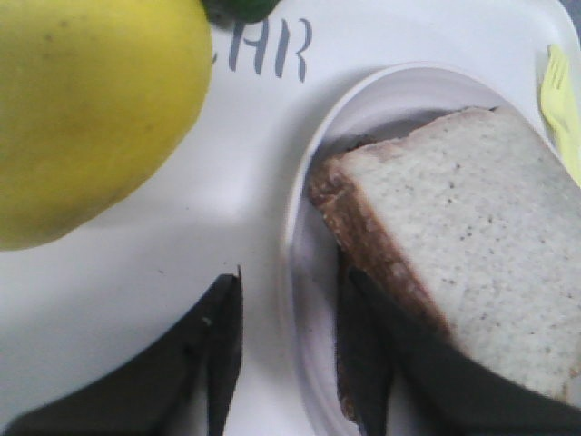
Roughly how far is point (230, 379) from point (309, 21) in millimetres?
165

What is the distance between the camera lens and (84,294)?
0.138 meters

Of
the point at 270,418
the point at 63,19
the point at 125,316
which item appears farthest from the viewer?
the point at 270,418

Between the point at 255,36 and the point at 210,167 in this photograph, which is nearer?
the point at 210,167

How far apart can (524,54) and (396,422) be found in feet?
0.978

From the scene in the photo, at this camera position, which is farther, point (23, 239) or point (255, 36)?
point (255, 36)

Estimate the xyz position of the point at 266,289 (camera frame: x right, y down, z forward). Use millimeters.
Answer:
(-10, 35, 172)

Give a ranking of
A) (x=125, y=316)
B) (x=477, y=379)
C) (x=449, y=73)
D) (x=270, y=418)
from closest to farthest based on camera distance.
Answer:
(x=477, y=379), (x=125, y=316), (x=270, y=418), (x=449, y=73)

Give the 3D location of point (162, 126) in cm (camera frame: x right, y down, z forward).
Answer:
(-3.0, -1.7, 10.5)

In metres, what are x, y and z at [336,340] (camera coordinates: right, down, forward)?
(0.018, 0.058, 0.183)

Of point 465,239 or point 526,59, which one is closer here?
point 465,239

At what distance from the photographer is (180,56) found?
0.350 feet

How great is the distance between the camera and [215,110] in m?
0.174

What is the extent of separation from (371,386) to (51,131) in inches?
3.29

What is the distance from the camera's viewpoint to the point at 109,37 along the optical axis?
0.313 feet

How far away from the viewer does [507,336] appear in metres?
0.151

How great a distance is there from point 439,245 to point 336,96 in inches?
3.63

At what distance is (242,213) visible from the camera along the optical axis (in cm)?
17.2

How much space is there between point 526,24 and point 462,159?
19.5cm

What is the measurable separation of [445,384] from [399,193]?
90mm

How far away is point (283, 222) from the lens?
181 millimetres

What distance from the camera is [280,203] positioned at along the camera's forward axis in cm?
18.3

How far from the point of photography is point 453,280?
14.8 centimetres
